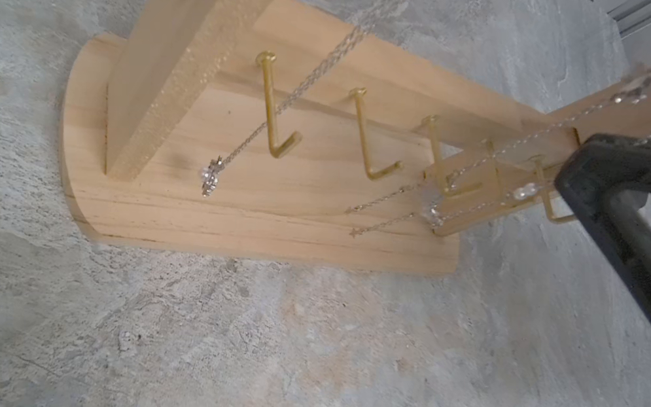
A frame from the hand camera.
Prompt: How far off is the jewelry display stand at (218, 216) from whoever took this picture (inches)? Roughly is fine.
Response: That's 8 inches.

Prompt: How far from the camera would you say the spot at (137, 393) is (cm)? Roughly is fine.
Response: It's about 15 centimetres away.

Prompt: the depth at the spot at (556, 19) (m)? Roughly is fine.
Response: Around 0.58 metres.

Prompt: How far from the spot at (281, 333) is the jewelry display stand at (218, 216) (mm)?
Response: Estimated: 61 millimetres.

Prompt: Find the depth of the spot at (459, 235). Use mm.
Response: Looks like 337 millimetres.

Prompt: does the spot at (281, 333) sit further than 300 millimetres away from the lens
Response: no

